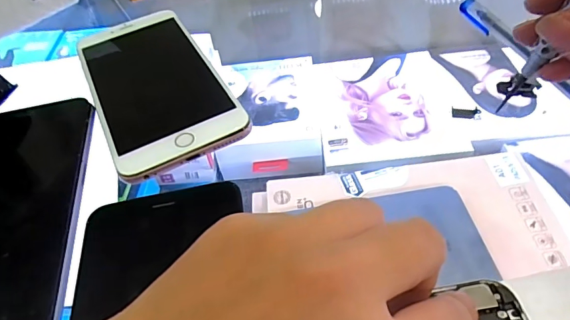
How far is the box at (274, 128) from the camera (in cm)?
59.9
